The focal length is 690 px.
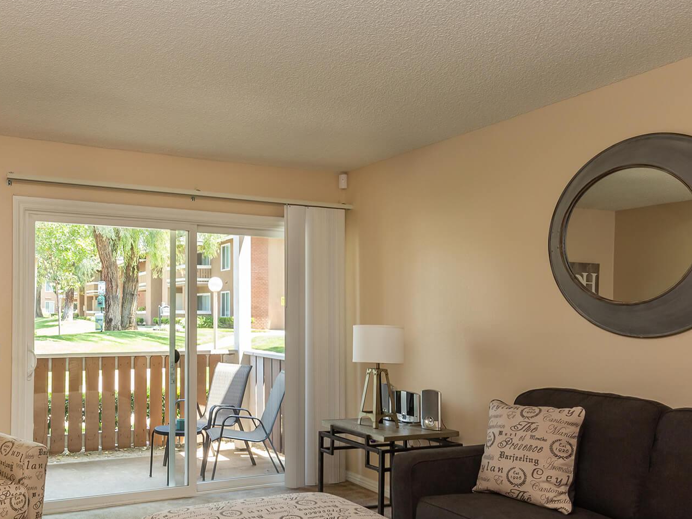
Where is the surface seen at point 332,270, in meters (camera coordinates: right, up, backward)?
(-0.12, -0.09, -5.49)

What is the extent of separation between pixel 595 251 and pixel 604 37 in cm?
108

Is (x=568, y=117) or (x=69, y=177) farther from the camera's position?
(x=69, y=177)

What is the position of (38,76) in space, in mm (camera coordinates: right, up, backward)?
(-1509, 894, -3305)

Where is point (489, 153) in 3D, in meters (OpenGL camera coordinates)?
(0.86, 0.64, -4.35)

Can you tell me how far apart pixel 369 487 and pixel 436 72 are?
3.16 m

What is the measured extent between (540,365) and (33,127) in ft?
11.0

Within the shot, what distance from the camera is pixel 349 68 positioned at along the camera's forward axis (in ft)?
10.9

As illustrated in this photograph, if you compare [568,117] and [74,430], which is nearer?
[568,117]

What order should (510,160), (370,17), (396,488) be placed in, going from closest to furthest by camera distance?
(370,17)
(396,488)
(510,160)

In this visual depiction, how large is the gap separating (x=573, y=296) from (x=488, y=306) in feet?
2.07

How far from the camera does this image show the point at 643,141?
11.3ft

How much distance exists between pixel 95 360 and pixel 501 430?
9.30ft

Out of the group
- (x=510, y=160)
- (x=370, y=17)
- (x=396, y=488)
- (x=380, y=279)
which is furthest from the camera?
(x=380, y=279)

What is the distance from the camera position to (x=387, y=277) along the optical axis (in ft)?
17.1

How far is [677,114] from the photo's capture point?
131 inches

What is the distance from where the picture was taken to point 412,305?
491 cm

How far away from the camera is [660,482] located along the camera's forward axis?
285 cm

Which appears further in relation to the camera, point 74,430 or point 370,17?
point 74,430

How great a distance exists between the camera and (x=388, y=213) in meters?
5.24

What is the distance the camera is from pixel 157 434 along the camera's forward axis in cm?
484

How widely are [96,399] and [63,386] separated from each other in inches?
10.2

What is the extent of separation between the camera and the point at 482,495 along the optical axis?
10.7 feet
